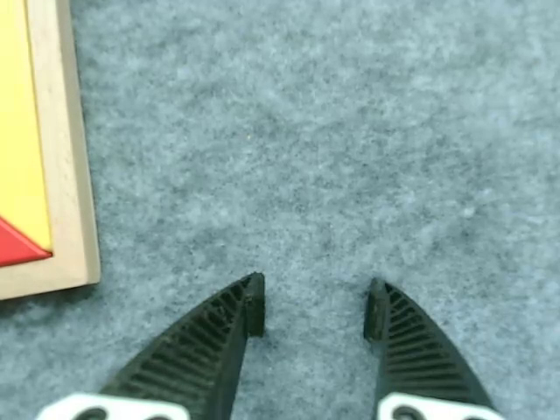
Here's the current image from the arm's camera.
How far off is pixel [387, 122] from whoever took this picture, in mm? Around 124 mm.
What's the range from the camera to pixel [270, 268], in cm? Close to 12.3 cm.
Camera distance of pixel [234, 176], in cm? The depth is 12.6 cm.
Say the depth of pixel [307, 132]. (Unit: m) I'd say 0.125 m.
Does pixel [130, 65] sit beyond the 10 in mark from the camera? No
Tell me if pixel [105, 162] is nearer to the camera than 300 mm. Yes
